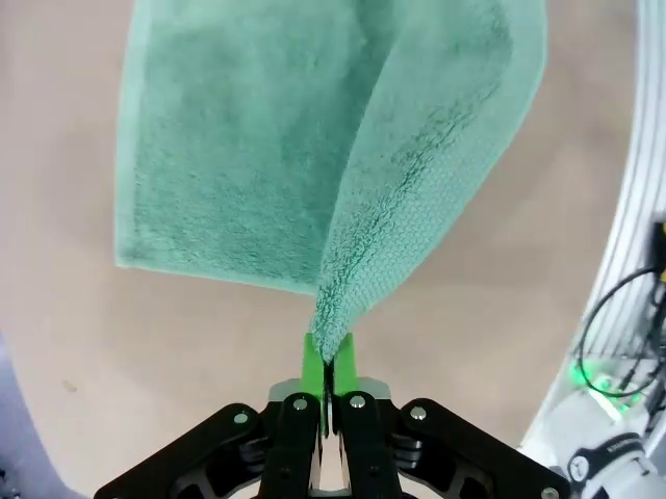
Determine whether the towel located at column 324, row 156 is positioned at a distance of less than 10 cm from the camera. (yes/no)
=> No
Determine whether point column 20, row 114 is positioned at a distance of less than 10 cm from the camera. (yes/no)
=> No
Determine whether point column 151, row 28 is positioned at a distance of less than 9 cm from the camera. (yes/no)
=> No
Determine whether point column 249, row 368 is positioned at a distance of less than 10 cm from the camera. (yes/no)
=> No
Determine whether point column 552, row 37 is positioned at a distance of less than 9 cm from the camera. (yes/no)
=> No
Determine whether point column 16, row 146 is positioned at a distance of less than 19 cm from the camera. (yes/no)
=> No
